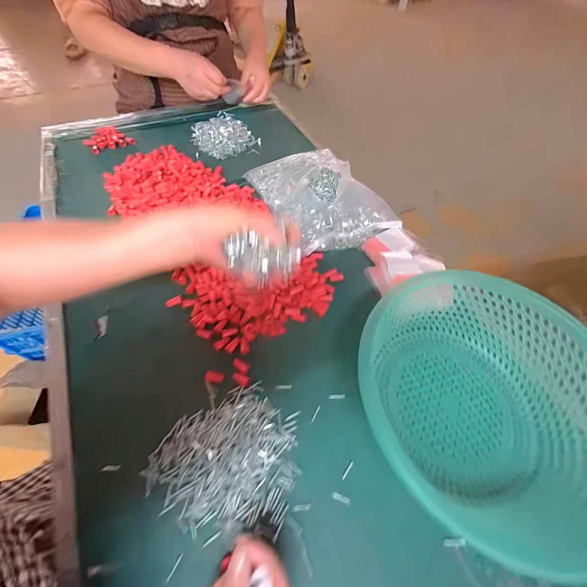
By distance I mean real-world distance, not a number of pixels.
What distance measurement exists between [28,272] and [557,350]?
0.572m

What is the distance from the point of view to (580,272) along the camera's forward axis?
947 mm

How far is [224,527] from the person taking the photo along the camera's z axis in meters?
0.280

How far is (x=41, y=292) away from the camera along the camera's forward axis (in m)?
0.265

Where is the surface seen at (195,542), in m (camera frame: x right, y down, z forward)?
(-0.097, 0.248, 0.274)

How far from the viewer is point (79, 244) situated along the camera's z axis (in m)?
0.266

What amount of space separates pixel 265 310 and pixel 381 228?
0.272m

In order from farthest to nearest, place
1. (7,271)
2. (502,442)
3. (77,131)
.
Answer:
(77,131), (502,442), (7,271)

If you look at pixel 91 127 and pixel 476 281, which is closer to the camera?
pixel 476 281

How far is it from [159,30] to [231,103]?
0.739 ft

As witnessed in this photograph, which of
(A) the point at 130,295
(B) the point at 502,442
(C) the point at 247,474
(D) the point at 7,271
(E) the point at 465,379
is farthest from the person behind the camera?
(A) the point at 130,295

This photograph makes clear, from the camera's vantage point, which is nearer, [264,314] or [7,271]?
[7,271]

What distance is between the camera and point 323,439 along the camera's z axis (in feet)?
1.080

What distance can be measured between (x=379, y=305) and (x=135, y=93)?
3.109 ft

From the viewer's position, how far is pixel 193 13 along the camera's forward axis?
2.324 feet

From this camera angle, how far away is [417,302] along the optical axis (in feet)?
1.191

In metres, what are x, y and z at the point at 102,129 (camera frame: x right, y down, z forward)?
(-0.455, -0.392, 0.658)

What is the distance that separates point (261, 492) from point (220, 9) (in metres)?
1.168

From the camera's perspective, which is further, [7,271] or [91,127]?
[91,127]

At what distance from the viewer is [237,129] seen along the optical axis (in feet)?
2.286

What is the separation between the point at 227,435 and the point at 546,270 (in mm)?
1248

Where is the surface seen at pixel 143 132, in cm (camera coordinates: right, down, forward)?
(-37.9, -40.6, 69.5)

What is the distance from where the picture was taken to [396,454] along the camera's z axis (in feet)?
0.775
